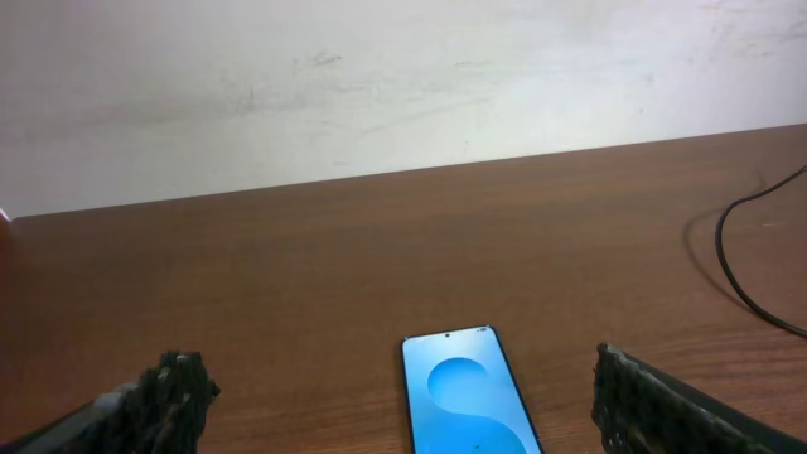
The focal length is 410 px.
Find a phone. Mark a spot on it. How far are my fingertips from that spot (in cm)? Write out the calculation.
Where the fingertips would meet: pixel (400, 372), depth ≈ 9.5 cm
Phone: pixel (469, 418), depth ≈ 25.8 cm
Ahead = object depth − fingertip depth = 25.8 − 9.5 = 16.3 cm
Right of the fingertips ≈ 4.2 cm
Down from the fingertips ≈ 8.7 cm
Distance = √(ahead² + right² + down²) = √(16.3² + 4.2² + 8.7²) = 18.9 cm
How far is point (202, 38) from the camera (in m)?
0.503
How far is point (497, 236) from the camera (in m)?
0.445
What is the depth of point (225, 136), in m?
0.565
